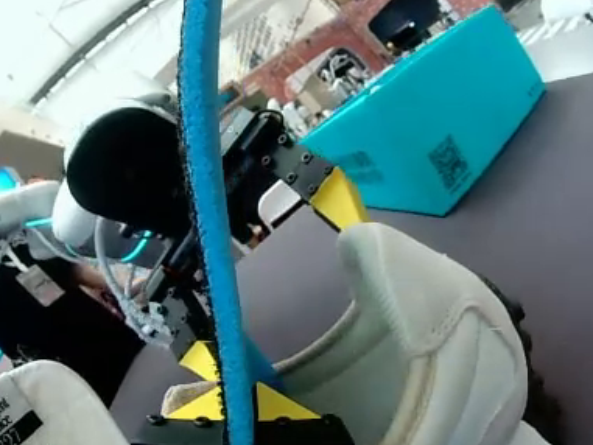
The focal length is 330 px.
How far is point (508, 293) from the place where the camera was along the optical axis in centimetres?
17.9

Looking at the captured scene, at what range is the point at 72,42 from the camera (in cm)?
497.9

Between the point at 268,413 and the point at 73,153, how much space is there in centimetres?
14.8

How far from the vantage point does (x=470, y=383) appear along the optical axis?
0.07 metres

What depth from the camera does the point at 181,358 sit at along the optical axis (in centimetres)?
15.5

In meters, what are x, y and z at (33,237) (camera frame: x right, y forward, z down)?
(-0.540, 0.520, 0.013)

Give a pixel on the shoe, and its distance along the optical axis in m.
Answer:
[431,366], 0.072 m

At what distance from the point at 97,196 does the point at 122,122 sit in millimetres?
43

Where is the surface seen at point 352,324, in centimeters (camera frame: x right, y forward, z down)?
(2.2, 11.9, 3.8)

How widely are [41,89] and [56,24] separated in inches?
62.55

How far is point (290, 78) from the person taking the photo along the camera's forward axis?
6079 millimetres

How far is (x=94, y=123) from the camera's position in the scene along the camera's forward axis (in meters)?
0.14

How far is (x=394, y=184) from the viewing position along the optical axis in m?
0.37

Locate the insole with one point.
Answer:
(209,179)

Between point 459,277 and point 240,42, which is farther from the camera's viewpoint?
point 240,42

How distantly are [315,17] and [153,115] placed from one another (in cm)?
702.0

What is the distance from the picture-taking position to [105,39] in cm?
561.5

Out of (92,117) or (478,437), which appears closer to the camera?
(478,437)

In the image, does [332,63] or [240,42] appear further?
[240,42]
